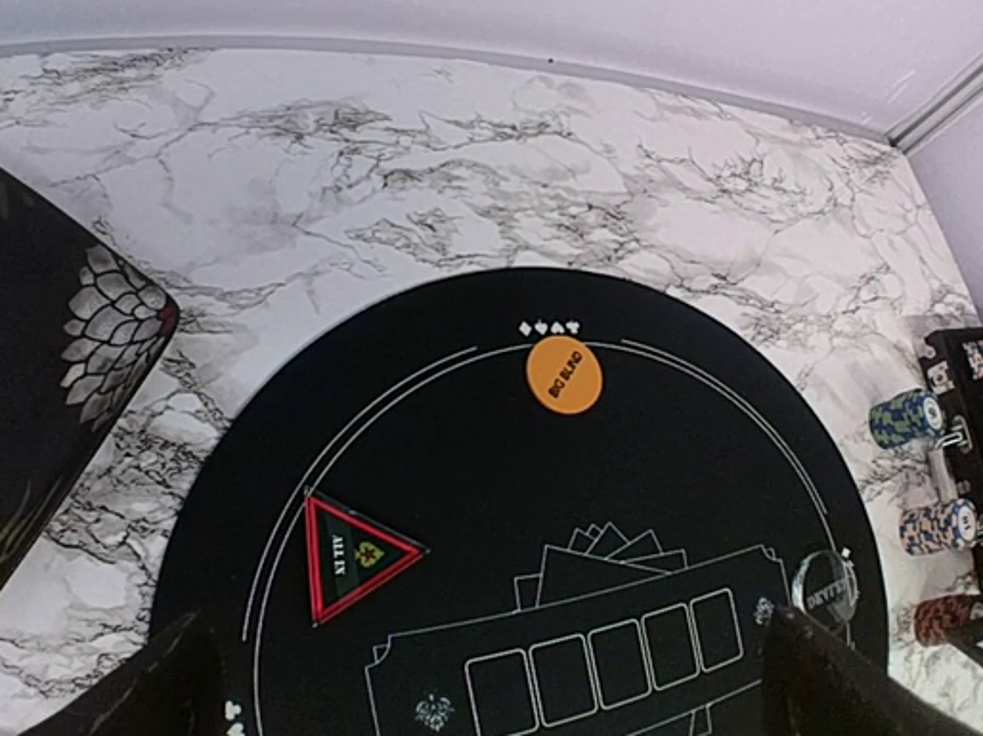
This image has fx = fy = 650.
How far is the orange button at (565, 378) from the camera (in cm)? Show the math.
True size ≈ 4.7 cm
Edges: (565, 337), (565, 413)
Apparent size = 413 - 337 = 76 px
Depth = focal length * true size / apparent size = 650 * 4.7 / 76 = 40.2 cm
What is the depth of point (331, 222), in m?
0.377
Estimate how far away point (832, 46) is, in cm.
56.4
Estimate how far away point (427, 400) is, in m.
0.347
